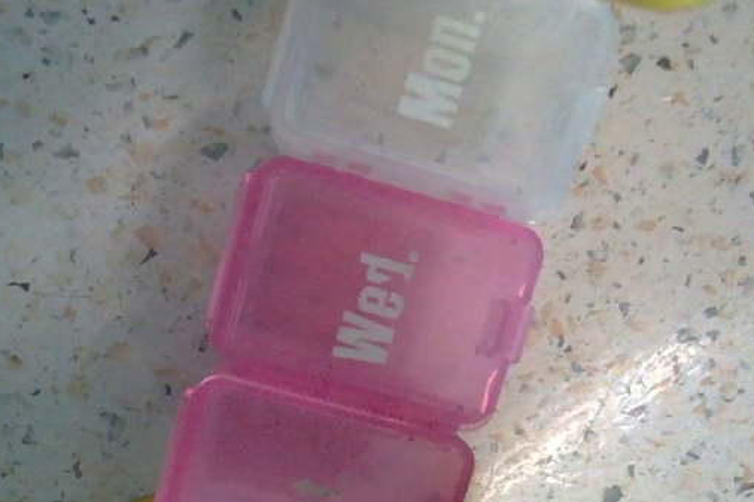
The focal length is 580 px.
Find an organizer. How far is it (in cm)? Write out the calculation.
Position in the image: (434, 94)
Endpoints: (228, 243), (529, 324)
Size in the image = sqrt((529 - 228)^2 + (324 - 243)^2) = 312 px
Physical size ≈ 4.0 cm
Depth = focal length * physical size / size in the image = 580 * 4.0 / 312 = 7.4 cm
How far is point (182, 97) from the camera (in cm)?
9.2
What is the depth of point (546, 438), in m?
0.100
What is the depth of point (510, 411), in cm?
9.9
